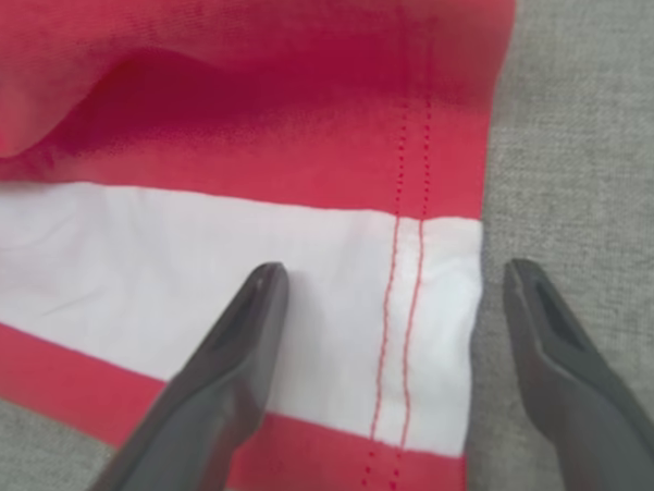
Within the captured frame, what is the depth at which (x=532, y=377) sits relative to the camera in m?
0.079

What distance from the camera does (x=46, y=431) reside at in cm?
13.0

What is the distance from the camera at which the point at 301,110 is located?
0.367 feet

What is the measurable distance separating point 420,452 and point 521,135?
6.1 cm

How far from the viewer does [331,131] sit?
0.363 ft

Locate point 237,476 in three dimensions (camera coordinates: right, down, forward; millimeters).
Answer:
(-15, 41, 103)

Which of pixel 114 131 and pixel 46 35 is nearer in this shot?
pixel 46 35

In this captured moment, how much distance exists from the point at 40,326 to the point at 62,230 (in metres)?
0.022

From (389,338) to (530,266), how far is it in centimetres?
2.7

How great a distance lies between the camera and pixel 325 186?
110 mm

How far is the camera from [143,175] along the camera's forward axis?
0.127 m

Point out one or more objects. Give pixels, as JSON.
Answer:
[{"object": "garment", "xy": [127, 45]}]

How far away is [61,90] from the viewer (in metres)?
0.101

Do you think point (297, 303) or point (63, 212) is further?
point (63, 212)

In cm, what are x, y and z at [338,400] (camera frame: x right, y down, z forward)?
(0.2, 2.7, 9.7)

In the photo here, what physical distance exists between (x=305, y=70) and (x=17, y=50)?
0.156 feet

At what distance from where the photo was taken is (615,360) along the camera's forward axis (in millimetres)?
83

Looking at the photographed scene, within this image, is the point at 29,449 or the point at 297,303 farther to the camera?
the point at 29,449
